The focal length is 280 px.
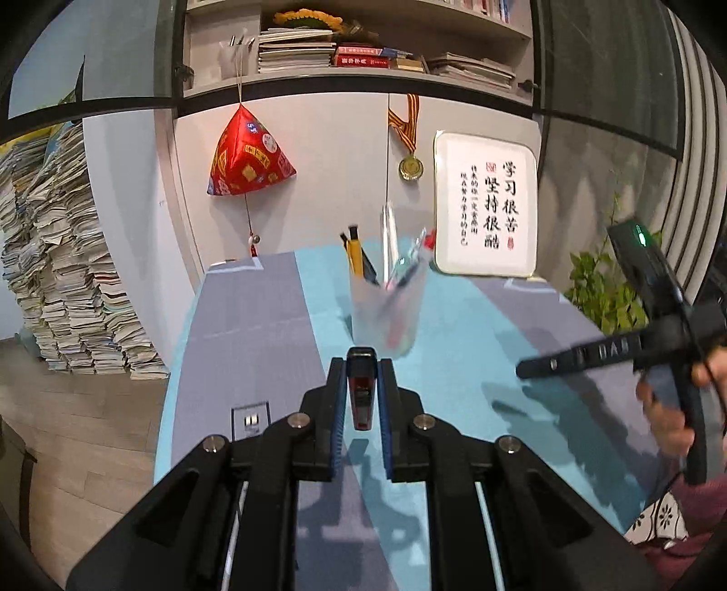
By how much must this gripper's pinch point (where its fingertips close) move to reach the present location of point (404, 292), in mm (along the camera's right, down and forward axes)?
(34, -39, 113)

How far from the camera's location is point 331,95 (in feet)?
1.670

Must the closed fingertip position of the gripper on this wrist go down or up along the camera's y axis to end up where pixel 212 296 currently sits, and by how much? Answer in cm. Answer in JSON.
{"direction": "up", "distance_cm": 3.6}

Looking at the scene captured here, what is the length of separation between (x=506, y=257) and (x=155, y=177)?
73.2 centimetres

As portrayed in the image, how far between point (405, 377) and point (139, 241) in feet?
2.225

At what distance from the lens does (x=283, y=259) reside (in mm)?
471

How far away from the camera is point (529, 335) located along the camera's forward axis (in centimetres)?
31.7

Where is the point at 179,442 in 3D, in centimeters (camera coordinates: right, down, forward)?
(-17.4, 13.6, 19.1)

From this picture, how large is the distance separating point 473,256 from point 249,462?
0.431 m

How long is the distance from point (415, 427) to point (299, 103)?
2.155 feet

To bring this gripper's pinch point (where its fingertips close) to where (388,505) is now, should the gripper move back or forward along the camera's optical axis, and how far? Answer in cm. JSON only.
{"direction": "forward", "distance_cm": 3.6}

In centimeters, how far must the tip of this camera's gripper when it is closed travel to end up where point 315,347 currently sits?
18.5

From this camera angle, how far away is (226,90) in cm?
44.7

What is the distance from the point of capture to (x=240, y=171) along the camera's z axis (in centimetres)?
42.9

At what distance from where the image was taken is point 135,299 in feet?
1.925

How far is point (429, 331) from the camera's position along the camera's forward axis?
0.330 m

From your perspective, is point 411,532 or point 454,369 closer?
point 411,532

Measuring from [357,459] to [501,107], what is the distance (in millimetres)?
906

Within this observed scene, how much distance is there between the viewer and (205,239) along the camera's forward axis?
62.6cm

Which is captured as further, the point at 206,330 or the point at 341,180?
the point at 341,180

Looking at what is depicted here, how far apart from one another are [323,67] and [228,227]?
0.459 metres

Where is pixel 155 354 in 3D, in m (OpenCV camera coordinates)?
(-0.761, 0.208, 0.786)

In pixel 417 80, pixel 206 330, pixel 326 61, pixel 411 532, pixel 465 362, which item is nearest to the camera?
pixel 411 532

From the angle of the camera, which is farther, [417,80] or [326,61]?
[417,80]

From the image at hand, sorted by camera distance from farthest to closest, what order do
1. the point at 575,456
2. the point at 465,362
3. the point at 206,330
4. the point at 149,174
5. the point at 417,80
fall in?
the point at 417,80, the point at 149,174, the point at 206,330, the point at 465,362, the point at 575,456

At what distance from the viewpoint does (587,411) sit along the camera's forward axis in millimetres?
213

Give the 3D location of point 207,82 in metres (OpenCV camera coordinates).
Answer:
(-0.393, -0.534, 0.455)
